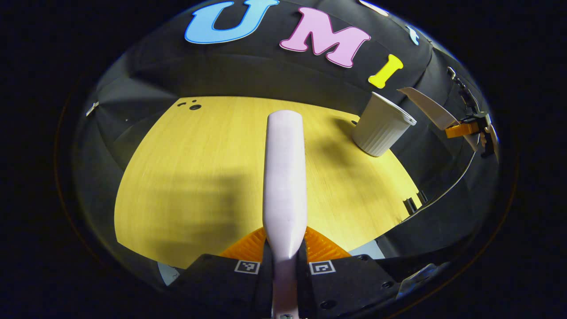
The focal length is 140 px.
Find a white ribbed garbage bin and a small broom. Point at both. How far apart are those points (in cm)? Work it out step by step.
White ribbed garbage bin: at (381, 130), depth ≈ 43.6 cm
Small broom: at (284, 177), depth ≈ 11.2 cm
Difference across the image ≈ 40.4 cm
Depth difference = 43.6 - 11.2 = 32.4 cm
Total distance = sqrt(difference across the image^2 + depth difference^2) = sqrt(40.4^2 + 32.4^2) = 51.8 cm
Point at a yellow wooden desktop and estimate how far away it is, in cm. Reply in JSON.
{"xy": [190, 177], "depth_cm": 29.9}
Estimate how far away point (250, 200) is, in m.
0.30
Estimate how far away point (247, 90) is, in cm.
62.9
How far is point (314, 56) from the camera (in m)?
0.47
